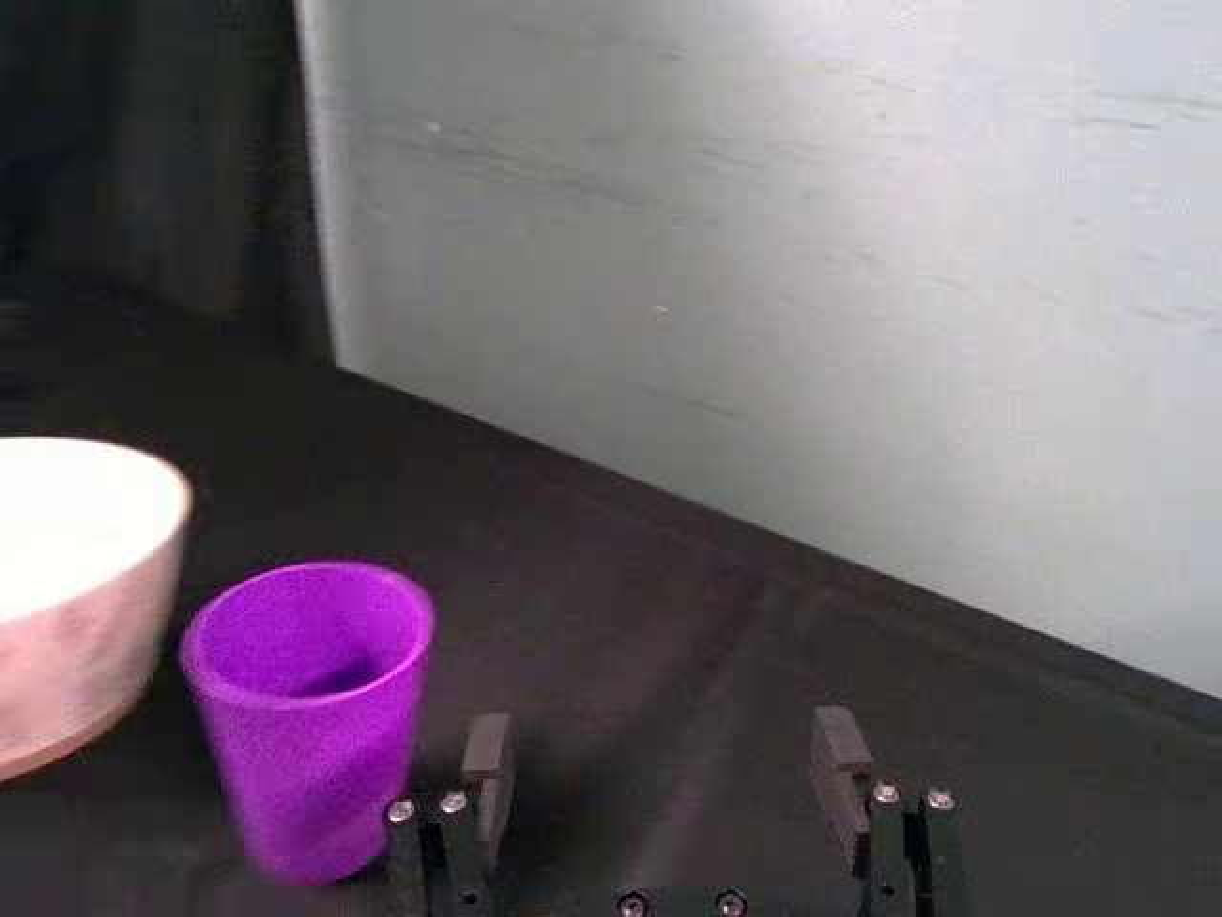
The true width of the cup at pixel (x=302, y=660) is 2.4 in.
Based on the photo, the length of the cup at pixel (x=302, y=660) is estimated at 3.8 in.
Taking depth into account, the bowl at pixel (x=96, y=514) and the cup at pixel (x=302, y=660) are 5.1 in apart.
The z-distance from the camera to the cup at pixel (x=302, y=660) is 9.8 in.
